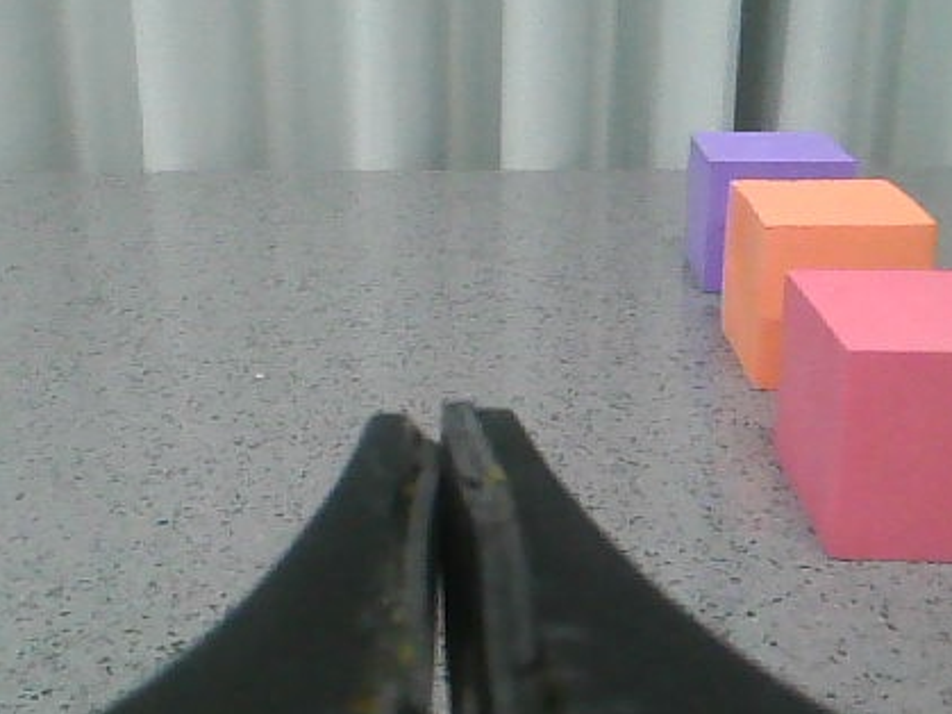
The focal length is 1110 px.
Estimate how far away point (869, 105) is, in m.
0.707
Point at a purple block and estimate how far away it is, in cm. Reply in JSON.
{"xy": [723, 155], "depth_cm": 48.1}
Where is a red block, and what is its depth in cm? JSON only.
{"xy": [930, 401], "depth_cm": 27.9}
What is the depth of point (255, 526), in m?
0.311
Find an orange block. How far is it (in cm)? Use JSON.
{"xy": [785, 223], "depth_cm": 37.6}
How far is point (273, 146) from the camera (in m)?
0.738
